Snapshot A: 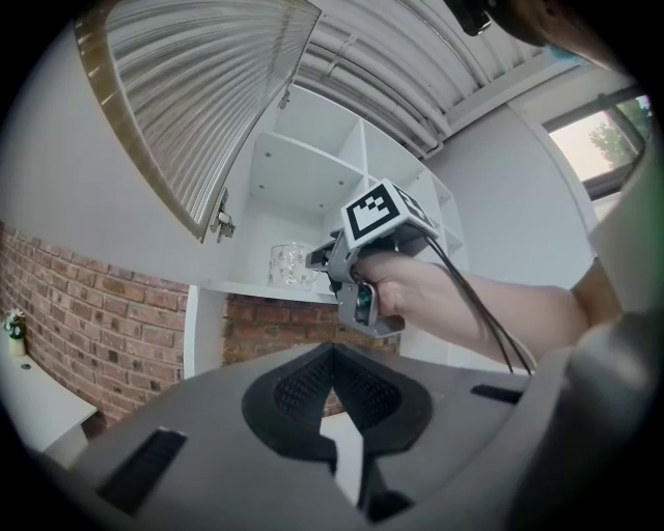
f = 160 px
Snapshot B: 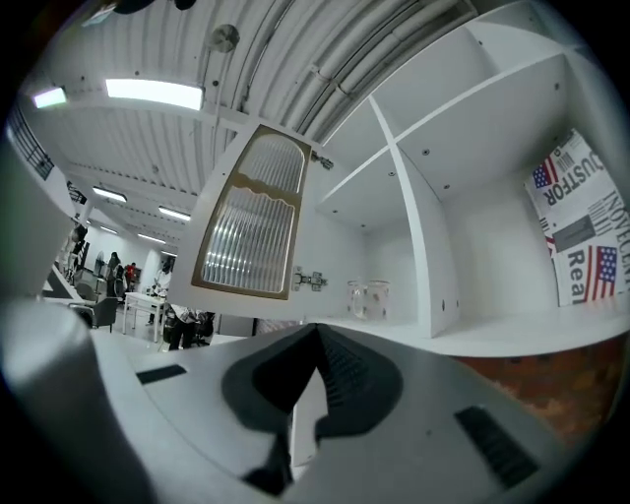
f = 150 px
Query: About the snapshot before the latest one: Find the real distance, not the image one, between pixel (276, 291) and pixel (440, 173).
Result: about 1676 millimeters
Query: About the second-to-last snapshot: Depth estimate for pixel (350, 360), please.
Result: about 86 millimeters
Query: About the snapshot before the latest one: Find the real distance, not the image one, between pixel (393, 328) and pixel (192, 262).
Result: about 234 millimeters
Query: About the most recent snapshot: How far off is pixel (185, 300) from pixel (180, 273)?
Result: about 56 millimeters
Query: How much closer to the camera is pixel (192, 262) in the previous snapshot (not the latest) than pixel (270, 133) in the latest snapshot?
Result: 307 millimeters
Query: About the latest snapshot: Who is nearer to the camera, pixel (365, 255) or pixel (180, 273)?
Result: pixel (180, 273)
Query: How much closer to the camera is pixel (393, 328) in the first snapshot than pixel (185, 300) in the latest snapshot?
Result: 56 millimeters
